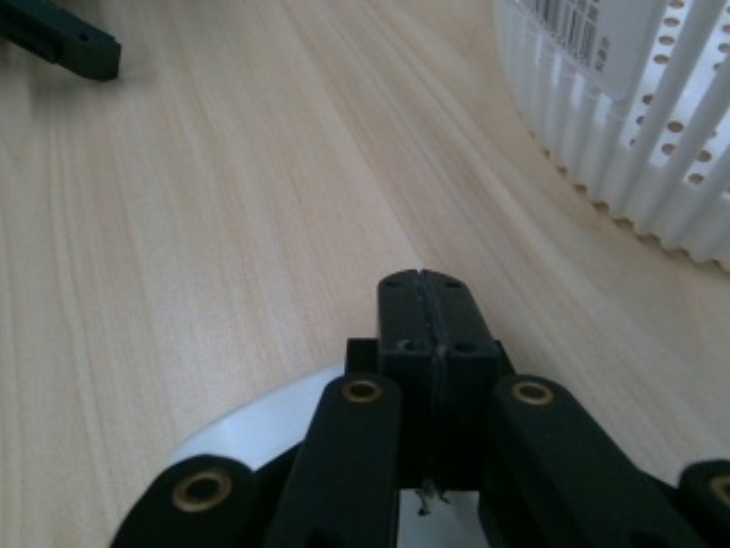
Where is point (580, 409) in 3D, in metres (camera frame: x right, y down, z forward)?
(0.029, 0.019, 0.067)

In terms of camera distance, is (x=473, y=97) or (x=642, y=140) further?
(x=473, y=97)

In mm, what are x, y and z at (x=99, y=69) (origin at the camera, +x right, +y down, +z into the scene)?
(-105, -80, 194)

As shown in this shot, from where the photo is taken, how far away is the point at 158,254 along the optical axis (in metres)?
0.164

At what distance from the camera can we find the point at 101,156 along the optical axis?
18.8cm

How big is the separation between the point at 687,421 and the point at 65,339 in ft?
0.579

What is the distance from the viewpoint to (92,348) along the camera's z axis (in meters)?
0.153

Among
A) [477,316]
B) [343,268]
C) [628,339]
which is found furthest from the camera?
[343,268]

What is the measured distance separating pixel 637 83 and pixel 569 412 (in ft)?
0.221

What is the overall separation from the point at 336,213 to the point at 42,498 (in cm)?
11.6

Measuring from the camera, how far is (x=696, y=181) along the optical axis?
0.344 feet

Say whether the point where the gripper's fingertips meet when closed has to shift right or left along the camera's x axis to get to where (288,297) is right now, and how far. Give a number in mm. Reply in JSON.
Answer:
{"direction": "left", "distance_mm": 32}

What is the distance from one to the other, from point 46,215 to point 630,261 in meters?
0.195

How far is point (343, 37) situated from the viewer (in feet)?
0.626

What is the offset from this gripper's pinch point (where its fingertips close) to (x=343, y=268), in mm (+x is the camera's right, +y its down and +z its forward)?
(-16, -10, 37)

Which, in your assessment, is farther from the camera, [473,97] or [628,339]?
[473,97]

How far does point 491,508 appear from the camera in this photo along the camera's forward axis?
73 millimetres

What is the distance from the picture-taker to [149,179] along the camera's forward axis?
0.178 m

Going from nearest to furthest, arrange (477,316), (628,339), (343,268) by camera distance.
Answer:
(477,316) → (628,339) → (343,268)

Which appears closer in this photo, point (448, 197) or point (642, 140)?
point (642, 140)

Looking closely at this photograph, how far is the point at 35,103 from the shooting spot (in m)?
0.208

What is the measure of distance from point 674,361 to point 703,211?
1.50 inches

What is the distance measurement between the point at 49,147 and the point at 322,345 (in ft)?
0.473

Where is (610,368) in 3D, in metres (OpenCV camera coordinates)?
(0.062, 0.024, 0.124)

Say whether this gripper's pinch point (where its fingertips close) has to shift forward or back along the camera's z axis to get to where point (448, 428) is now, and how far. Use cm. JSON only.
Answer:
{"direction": "back", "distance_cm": 3.5}

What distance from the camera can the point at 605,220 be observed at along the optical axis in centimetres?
14.0

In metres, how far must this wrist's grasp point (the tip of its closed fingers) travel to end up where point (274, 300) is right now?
0.052
